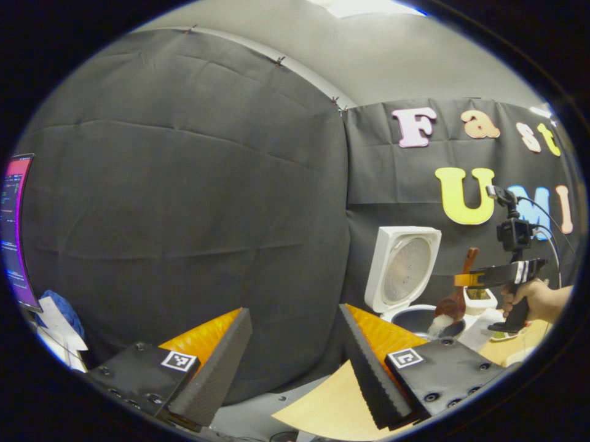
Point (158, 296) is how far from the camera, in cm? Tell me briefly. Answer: Looking through the camera, point (158, 296) is about 43.4 centimeters away.
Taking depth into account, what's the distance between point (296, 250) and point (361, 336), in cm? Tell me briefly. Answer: Going straight from point (296, 250) to point (361, 336) covers 76.8 centimeters.
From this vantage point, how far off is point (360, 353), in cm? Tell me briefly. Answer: Point (360, 353) is at a depth of 7.9 centimeters.
